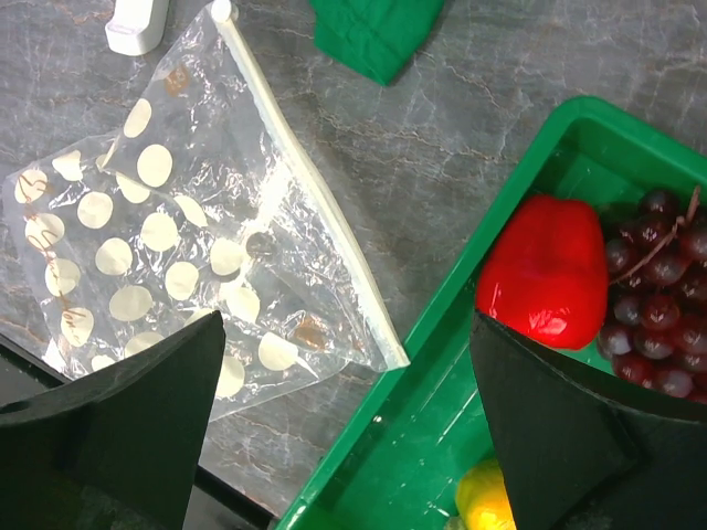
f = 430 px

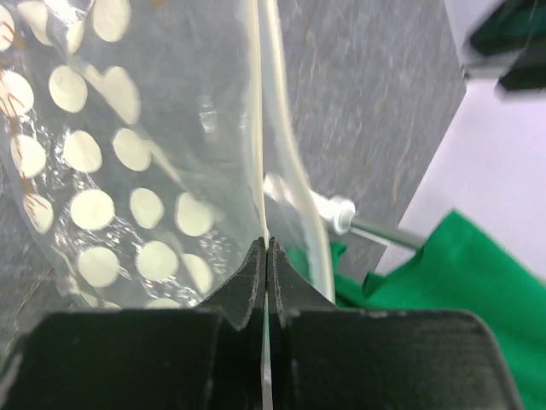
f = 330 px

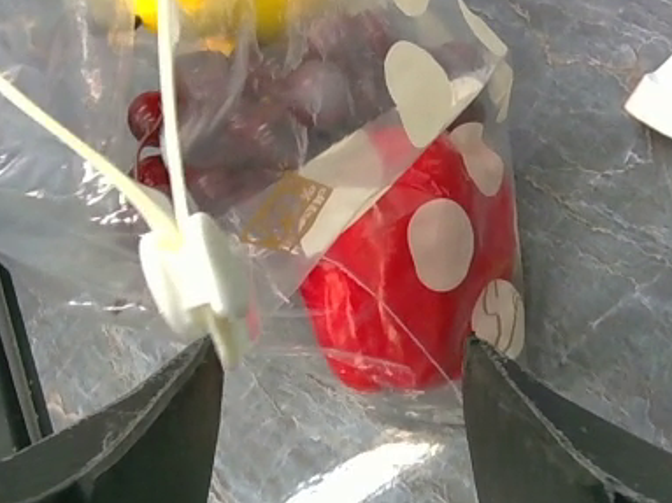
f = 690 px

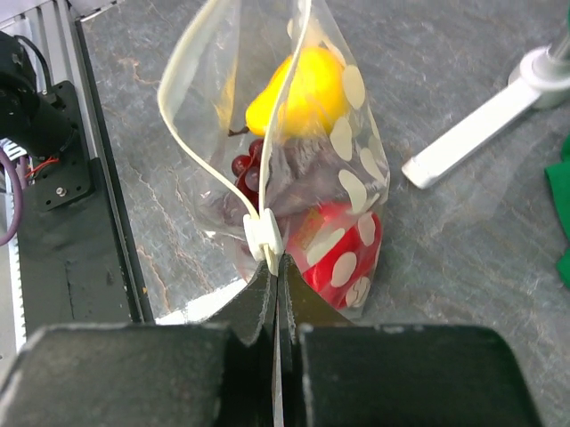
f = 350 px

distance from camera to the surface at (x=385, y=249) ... 33.4 cm.
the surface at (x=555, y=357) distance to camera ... 27.8 cm.
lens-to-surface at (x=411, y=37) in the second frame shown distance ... 57.9 cm.
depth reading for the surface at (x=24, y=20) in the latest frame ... 58.0 cm.
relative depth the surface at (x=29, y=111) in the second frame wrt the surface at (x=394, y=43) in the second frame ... -29.8 cm.
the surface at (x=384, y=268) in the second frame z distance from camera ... 72.0 cm.
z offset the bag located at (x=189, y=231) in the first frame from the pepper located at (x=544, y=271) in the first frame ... 8.0 cm.
